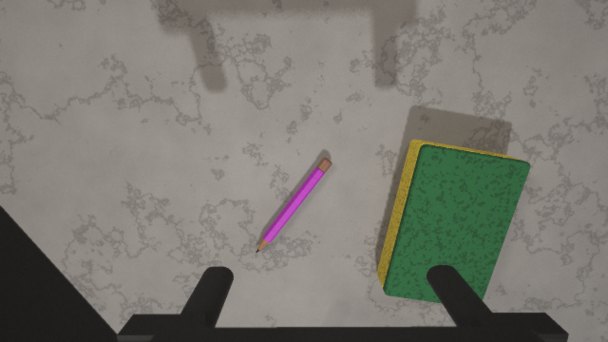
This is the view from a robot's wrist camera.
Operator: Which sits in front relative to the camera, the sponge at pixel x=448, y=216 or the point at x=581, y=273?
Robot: The sponge at pixel x=448, y=216.
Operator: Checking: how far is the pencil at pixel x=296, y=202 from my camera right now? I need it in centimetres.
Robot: Roughly 22.7 centimetres.
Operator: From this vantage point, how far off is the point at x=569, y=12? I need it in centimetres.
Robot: Roughly 20.3 centimetres.
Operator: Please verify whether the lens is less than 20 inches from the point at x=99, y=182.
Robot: Yes.
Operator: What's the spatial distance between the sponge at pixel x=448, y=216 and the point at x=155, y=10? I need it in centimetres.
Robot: Roughly 23.1 centimetres.
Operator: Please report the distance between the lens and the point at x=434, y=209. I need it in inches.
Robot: Roughly 8.2 inches.
